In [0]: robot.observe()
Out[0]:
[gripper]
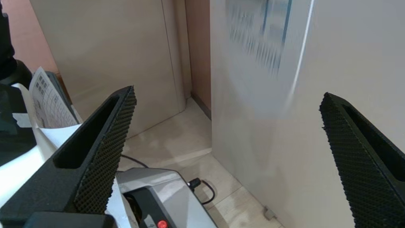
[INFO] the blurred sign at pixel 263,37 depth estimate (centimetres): 47.7
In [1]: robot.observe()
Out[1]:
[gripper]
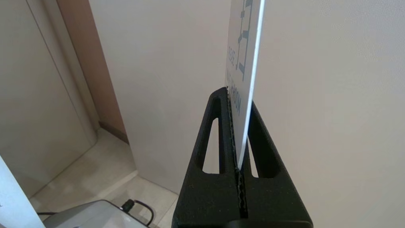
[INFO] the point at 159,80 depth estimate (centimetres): 58.8
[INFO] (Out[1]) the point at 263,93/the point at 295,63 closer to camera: point at 295,63
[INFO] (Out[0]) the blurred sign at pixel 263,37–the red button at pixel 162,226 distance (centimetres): 52.4
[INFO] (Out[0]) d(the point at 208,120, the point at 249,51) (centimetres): 62.8
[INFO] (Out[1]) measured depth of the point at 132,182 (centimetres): 96.9
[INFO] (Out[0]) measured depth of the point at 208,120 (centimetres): 113.5
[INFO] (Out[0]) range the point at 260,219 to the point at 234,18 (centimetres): 67.3
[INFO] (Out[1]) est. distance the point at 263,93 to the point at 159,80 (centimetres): 24.3
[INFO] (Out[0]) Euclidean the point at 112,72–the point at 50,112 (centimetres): 52.2
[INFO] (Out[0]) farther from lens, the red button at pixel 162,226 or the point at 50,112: red button at pixel 162,226
